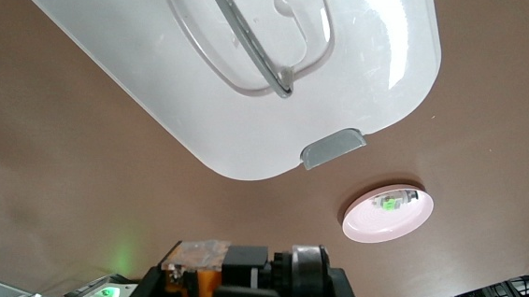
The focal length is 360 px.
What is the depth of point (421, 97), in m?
0.320
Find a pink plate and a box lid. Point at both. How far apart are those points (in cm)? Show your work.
Pink plate: pixel (388, 214), depth ≈ 72.1 cm
Box lid: pixel (247, 116), depth ≈ 31.3 cm
Difference in the image plane ≈ 29.6 cm
Depth difference = 72.1 - 31.3 = 40.8 cm
Distance = √(difference in the image plane² + depth difference²) = √(29.6² + 40.8²) = 50.4 cm
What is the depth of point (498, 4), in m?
0.434
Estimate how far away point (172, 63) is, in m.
0.271
